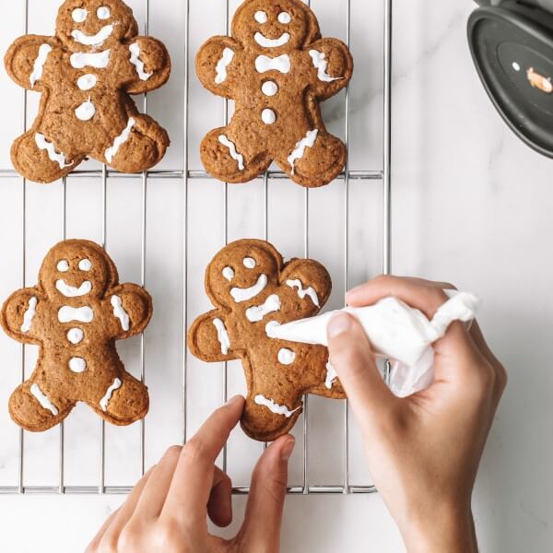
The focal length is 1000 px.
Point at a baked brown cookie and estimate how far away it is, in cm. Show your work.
Position in the image: (249, 326)
Edges: (245, 240), (286, 431)
Span in the image = √((286 − 245)² + (431 − 240)²) = 195 px
Physical span ≈ 11.6 cm
Depth = focal length × physical span / span in the image = 1000 × 11.6 / 195 = 59.5 cm
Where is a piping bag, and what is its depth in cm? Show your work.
Position in the image: (393, 335)
Edges: (269, 335), (468, 325)
Span in the image = √((468 − 269)² + (335 − 325)²) = 199 px
Physical span ≈ 10.3 cm
Depth = focal length × physical span / span in the image = 1000 × 10.3 / 199 = 51.8 cm
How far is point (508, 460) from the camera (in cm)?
63.5
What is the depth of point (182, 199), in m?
0.631
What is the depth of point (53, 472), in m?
0.632
